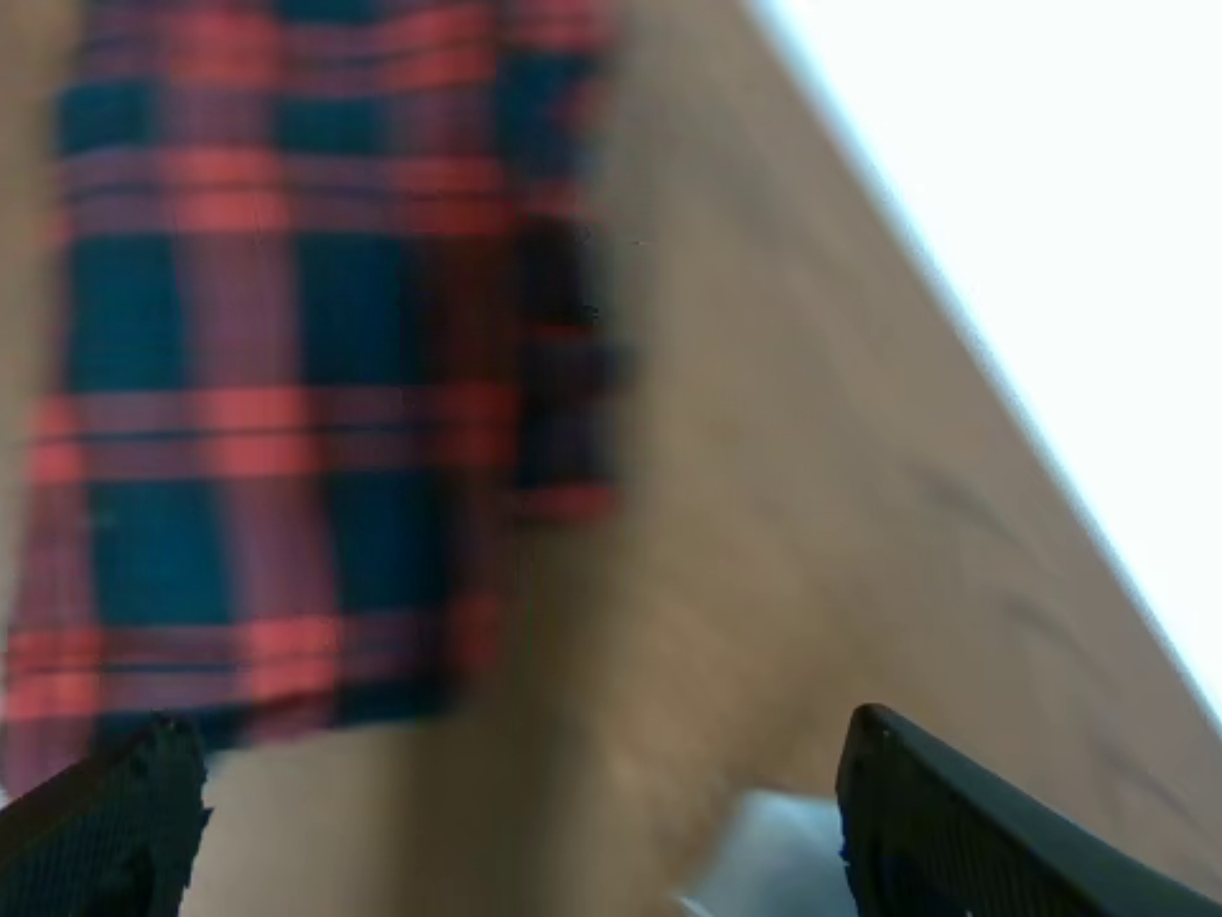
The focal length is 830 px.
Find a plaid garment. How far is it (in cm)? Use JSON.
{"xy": [324, 398], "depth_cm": 28.1}
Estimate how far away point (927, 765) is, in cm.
7.7
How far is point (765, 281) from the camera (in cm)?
43.2
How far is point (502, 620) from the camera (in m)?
0.346
